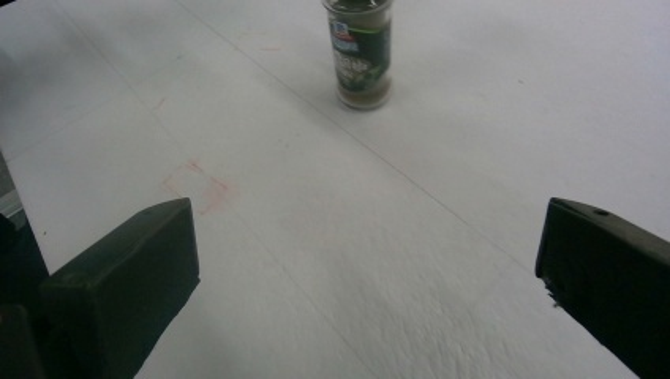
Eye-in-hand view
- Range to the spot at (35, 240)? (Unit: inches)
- 8.8 in
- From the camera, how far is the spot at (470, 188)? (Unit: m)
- 0.205 m
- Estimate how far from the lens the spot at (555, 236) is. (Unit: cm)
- 8.3 cm
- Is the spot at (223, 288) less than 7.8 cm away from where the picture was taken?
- no
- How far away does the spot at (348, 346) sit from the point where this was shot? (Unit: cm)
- 16.8 cm
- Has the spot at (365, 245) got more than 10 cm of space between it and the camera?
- yes
